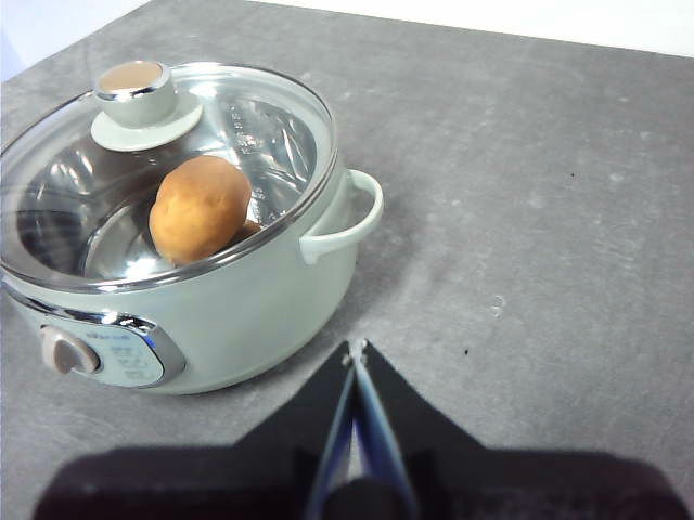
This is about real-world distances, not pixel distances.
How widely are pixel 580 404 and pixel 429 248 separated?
0.175 m

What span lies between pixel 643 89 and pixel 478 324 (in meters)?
0.401

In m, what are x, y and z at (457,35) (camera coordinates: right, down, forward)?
(0.148, -0.328, 0.720)

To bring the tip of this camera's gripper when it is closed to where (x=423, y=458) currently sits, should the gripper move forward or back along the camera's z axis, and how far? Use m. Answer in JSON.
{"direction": "back", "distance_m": 0.070}

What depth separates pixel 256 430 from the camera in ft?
0.272

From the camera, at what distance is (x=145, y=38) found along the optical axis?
2.649 ft

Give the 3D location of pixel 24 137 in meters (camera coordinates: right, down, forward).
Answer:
(-0.245, -0.090, 0.363)

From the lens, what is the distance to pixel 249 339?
0.314 meters

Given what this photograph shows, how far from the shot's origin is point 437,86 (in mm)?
628

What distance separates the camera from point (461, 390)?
34.9 centimetres

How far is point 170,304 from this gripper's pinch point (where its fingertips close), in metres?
0.172

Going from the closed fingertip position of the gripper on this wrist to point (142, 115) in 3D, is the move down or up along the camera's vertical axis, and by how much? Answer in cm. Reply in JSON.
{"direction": "up", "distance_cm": 11.2}

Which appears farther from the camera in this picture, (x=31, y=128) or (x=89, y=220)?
(x=89, y=220)

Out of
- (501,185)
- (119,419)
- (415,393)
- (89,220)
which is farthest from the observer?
(501,185)

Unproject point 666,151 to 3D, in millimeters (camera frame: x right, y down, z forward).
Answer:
(317, -110, 501)

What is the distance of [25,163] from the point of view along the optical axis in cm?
35.6

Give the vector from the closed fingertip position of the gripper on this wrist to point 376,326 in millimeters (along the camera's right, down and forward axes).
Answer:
(17, 29, 258)

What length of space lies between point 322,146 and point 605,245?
0.865 feet

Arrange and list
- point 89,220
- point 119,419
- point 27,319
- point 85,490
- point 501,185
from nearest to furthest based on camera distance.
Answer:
point 85,490 → point 27,319 → point 119,419 → point 89,220 → point 501,185

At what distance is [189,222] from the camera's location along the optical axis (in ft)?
1.139

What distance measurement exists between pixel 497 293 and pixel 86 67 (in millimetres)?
709

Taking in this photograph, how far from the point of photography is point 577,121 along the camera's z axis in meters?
0.548

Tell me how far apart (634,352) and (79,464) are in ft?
1.258

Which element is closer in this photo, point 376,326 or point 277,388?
point 277,388

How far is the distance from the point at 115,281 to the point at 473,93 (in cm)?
49.1

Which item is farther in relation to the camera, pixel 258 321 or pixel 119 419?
pixel 119 419

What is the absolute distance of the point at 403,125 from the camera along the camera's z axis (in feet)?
1.890
